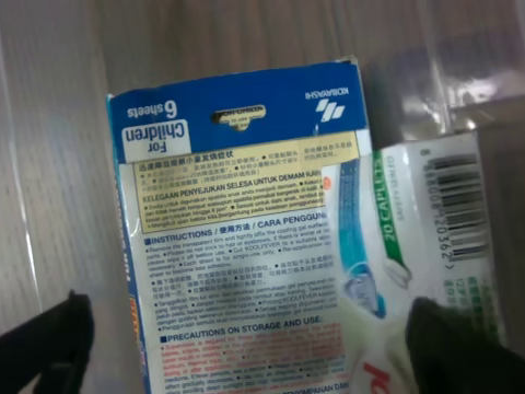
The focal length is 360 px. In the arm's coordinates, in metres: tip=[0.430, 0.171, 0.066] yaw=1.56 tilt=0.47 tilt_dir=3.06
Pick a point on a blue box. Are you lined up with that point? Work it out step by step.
Blue box: at (232, 241)
Going straight down, the gripper lands at: (245, 290)
Error right in the image ≈ -0.005 m
Error up in the image ≈ 0.019 m
Image right, in the arm's axes = (cos(yaw), sin(yaw)) = (cos(1.56), sin(1.56)) = (0.011, 1.000)
Image up, in the arm's axes = (-sin(yaw), cos(yaw)) = (-1.000, 0.011)
Move = error right * image right + error up * image up = -0.005 * (0.011, 1.000) + 0.019 * (-1.000, 0.011) = (-0.019, -0.005) m
Goal = tip + move = (0.430, 0.171) + (-0.019, -0.005) = (0.411, 0.166) m
Distance to move = sqrt((-0.019)^2 + (-0.005)^2) = 0.01965 m
Lined up (within 0.02 m)? 0.01965 < 0.02, so yes
